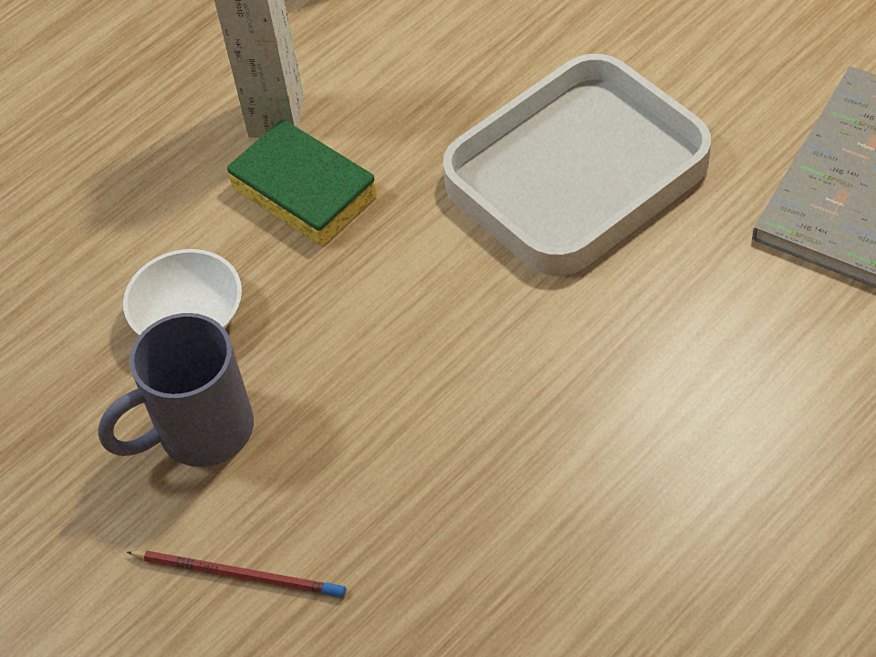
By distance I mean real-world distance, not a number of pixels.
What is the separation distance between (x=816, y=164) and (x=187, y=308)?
18.63 inches

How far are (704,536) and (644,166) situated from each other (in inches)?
12.25

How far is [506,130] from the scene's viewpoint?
1.22 metres

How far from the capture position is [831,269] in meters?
1.13

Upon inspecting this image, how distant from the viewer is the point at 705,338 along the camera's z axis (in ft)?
3.61

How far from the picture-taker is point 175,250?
3.870 ft

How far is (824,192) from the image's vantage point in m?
1.15

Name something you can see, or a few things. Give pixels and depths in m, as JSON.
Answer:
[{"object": "pencil", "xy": [242, 573], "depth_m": 1.014}, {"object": "mug", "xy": [187, 417], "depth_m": 1.018}]

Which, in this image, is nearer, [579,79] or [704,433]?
[704,433]

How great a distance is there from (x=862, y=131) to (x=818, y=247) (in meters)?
0.12

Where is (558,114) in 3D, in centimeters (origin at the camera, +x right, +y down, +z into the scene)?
(9.4, -16.6, 122.7)

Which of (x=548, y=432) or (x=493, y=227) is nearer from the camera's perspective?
(x=548, y=432)

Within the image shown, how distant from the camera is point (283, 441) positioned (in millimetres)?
1077

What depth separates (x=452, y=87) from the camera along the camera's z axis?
125.6cm

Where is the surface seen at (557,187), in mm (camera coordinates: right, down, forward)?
(89, -106, 1185)

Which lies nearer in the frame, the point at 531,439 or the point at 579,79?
the point at 531,439

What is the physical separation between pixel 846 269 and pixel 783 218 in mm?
58

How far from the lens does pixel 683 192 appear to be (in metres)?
1.18
